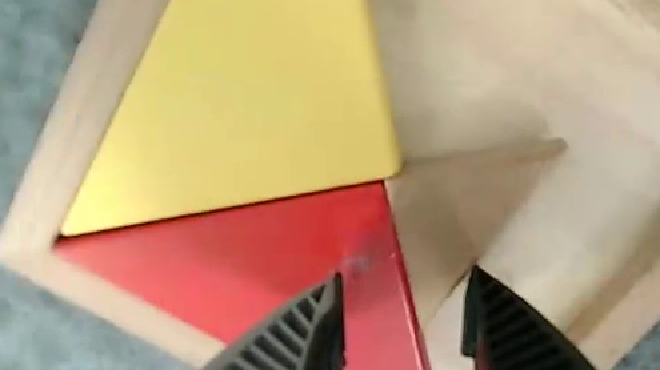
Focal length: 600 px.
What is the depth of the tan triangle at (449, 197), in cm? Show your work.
Physical span ≈ 2.4 cm
Edge pixels: (407, 163), (497, 236)
Span in the image = √((497 - 407)² + (236 - 163)²) = 116 px
Depth = focal length · physical span / span in the image = 600 · 2.4 / 116 = 12.4 cm
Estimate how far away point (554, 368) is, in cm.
9.4
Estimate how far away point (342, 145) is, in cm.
11.0
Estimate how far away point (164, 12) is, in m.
0.103
